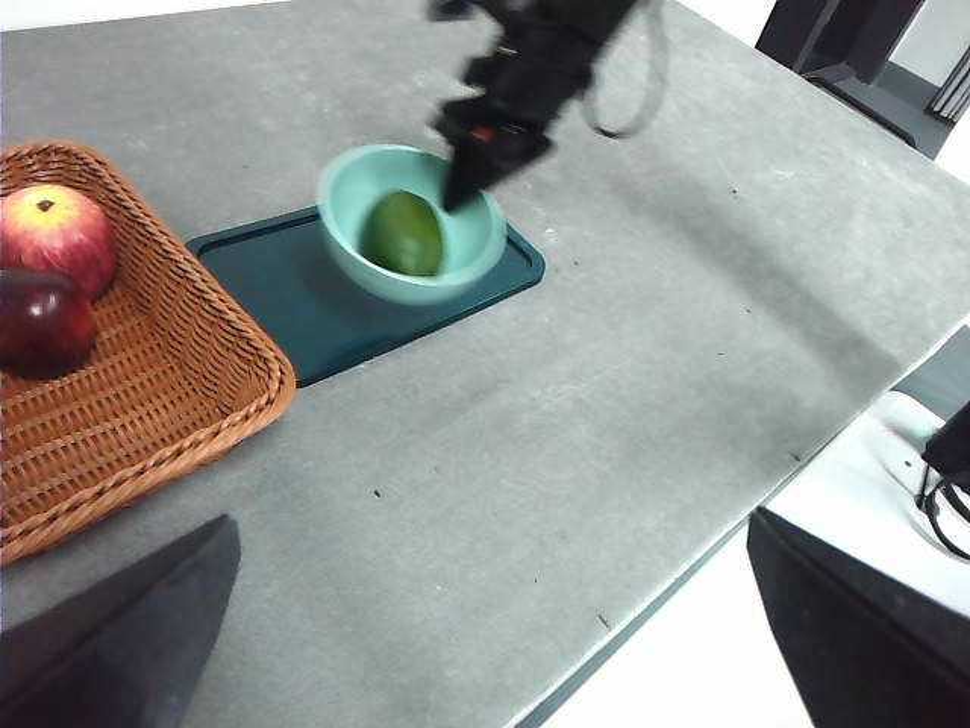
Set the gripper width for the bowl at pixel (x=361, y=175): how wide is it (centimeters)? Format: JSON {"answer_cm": 13.6}
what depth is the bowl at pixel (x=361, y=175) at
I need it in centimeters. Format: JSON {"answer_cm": 51.7}
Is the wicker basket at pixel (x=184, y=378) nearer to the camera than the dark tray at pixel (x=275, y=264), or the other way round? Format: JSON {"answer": "wicker basket"}
